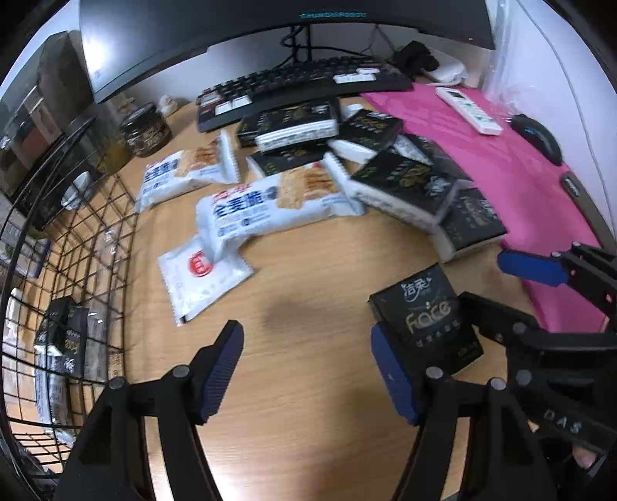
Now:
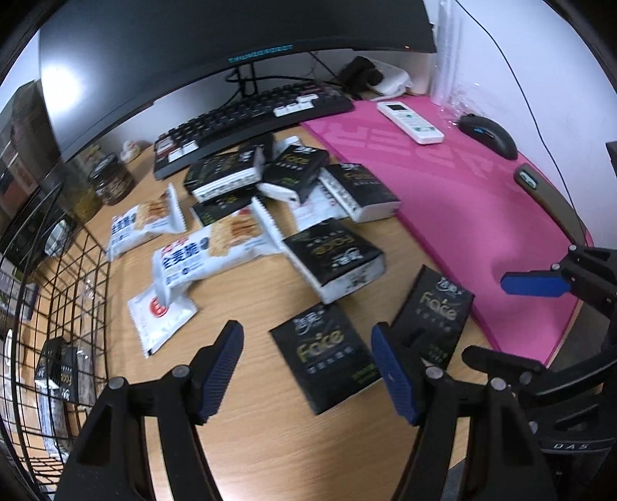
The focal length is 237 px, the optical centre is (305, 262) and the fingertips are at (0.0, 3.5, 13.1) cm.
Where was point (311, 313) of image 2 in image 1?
[419, 279]
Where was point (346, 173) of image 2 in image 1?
[424, 145]
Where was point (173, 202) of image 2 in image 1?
[225, 150]
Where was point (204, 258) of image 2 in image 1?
[271, 209]
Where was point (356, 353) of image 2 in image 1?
[461, 328]
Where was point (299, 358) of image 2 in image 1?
[408, 329]
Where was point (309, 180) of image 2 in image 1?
[387, 146]
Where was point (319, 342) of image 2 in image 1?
[428, 312]
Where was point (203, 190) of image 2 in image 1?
[268, 137]
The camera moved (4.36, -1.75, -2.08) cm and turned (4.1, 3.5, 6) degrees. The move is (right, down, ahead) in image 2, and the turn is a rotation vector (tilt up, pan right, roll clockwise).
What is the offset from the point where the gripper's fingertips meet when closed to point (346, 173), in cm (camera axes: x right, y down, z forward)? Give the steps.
Same point in image 1: (424, 145)
Lens distortion: too large to triangulate
Depth: about 19.7 cm
Right of the camera: about 3.6 cm
Down from the camera: about -7.8 cm
Offset = (right, down, depth) - fingertips = (3.6, -7.8, 19.7) - (0.0, 3.5, 13.1) = (3.6, -11.3, 6.6) cm
Between the fingers? no
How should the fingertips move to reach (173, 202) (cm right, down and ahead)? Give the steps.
Same point in image 1: (225, 150)
Lens distortion: too large to triangulate
Depth: about 21.6 cm
Right of the camera: about -13.9 cm
Down from the camera: about -6.2 cm
Offset = (right, down, depth) - fingertips = (-13.9, -6.2, 21.6) - (0.0, 3.5, 13.1) = (-13.9, -9.7, 8.5) cm
Between the fingers? no
